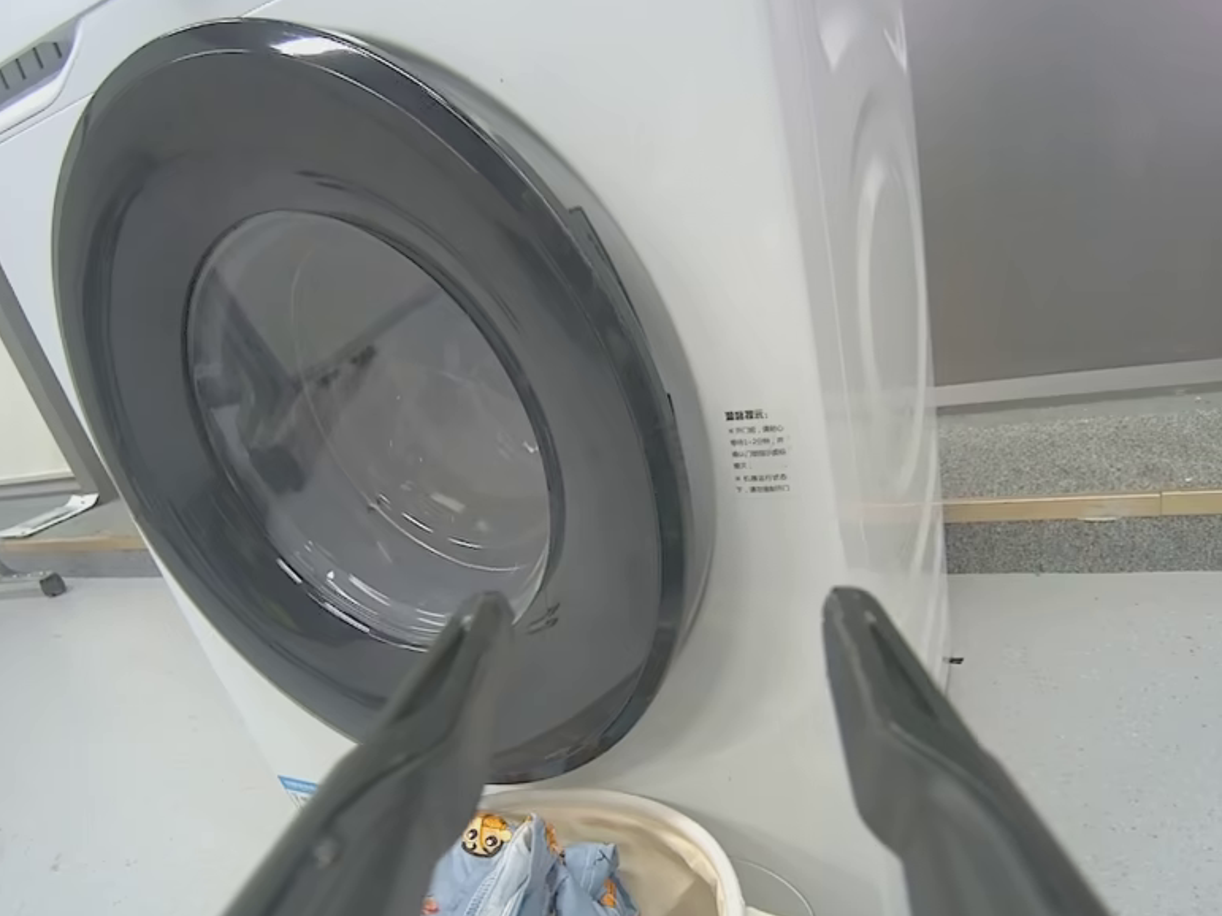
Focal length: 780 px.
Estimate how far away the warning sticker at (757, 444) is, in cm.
42.7
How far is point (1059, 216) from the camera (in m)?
1.16
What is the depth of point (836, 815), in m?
0.50
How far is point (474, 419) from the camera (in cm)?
50.0
